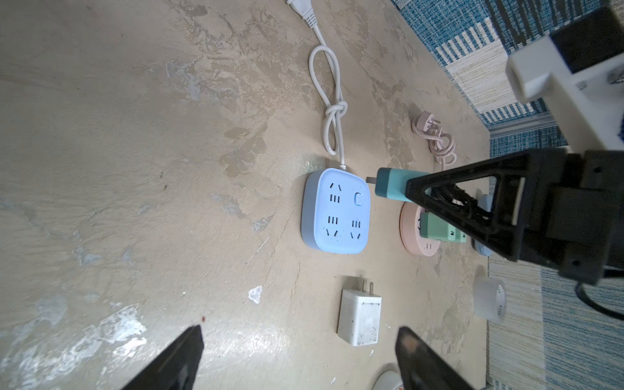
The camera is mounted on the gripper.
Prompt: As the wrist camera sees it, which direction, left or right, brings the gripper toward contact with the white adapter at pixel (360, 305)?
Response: right

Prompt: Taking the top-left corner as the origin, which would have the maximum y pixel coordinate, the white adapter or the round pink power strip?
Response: the white adapter

